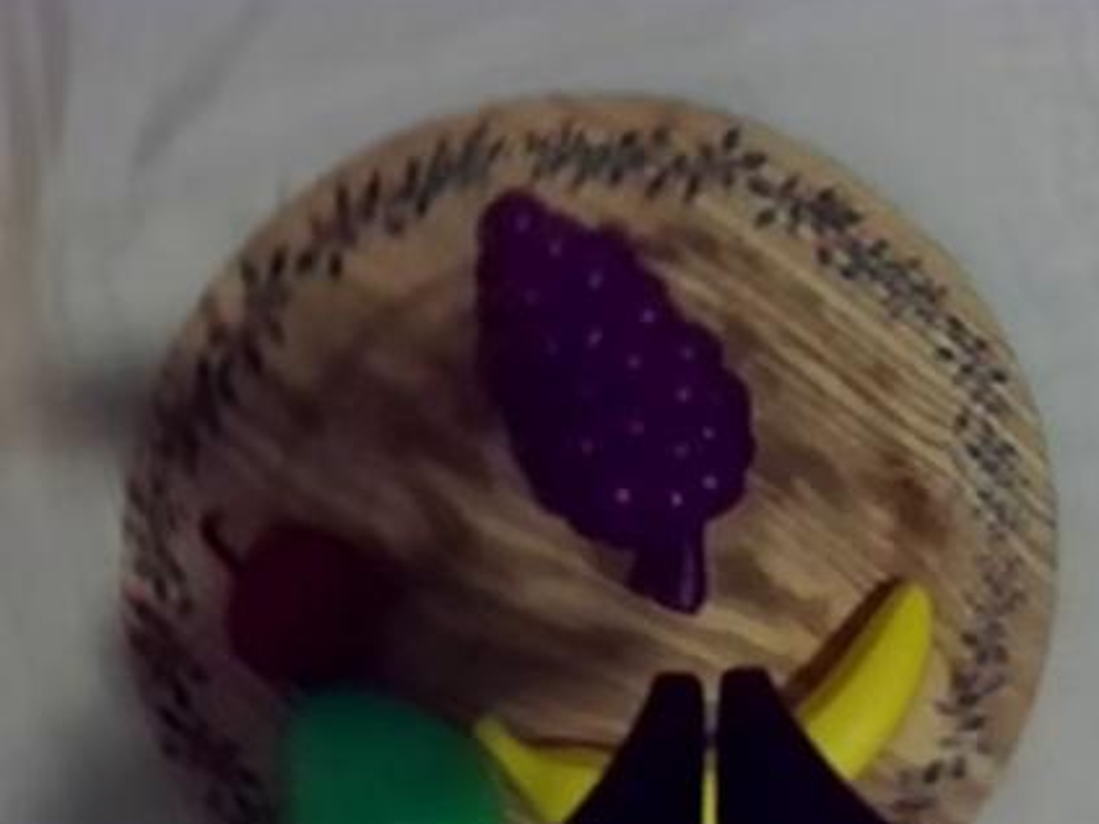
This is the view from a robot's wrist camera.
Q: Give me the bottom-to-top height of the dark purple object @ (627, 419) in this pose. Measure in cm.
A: 5
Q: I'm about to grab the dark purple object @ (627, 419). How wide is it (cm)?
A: 7
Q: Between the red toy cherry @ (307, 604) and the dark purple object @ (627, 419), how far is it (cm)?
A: 11
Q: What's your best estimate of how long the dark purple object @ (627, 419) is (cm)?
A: 11
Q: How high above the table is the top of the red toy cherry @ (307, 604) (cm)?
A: 4
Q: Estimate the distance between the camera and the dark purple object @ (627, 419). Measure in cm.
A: 29
